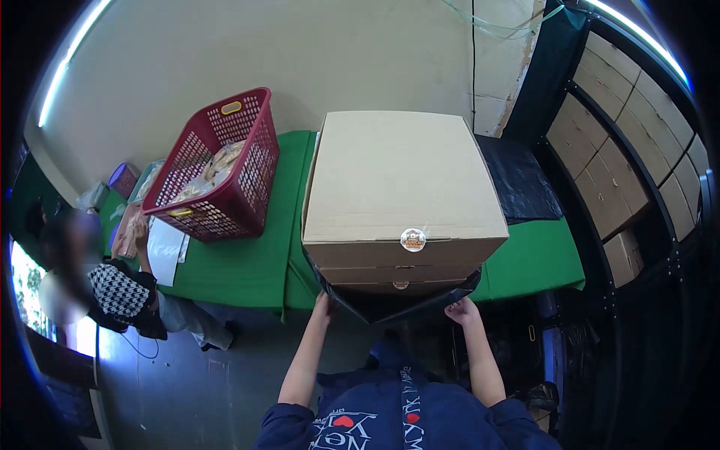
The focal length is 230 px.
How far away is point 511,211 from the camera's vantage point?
2.586 ft

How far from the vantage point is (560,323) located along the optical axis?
80.0 centimetres

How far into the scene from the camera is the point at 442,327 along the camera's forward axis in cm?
113.8

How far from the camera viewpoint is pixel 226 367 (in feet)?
3.806

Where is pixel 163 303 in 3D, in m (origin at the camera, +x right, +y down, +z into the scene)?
(-0.831, 0.310, 0.640)

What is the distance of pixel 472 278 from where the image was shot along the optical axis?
0.485 metres

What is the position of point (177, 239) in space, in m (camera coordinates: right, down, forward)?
(-0.836, 0.049, 0.776)

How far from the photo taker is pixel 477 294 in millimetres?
640

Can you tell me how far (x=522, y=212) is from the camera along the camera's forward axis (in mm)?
796

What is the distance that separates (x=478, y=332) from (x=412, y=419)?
31.5 cm

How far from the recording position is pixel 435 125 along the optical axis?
0.424 metres

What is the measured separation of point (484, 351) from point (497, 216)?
1.033ft

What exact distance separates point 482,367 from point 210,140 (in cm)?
130.4

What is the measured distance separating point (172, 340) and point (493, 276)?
78.74 inches

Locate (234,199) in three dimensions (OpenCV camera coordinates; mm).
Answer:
(-355, -79, 557)

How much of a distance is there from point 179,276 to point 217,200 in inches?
19.29

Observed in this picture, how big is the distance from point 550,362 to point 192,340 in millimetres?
2469

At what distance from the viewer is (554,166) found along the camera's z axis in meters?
0.841
